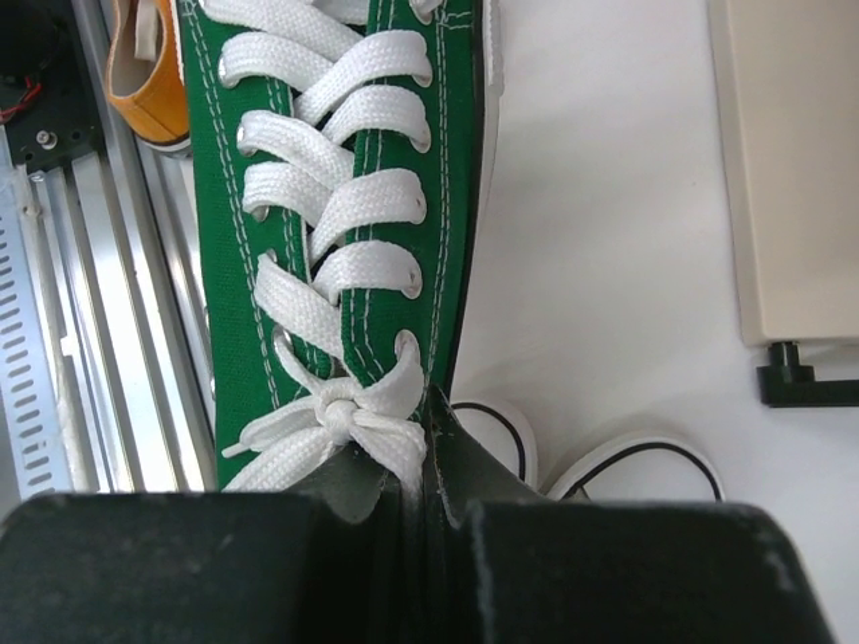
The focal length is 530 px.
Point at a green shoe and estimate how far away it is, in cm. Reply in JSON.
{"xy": [338, 130], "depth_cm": 11.5}
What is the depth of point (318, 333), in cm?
10.9
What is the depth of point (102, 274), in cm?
37.3
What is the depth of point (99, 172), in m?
0.388
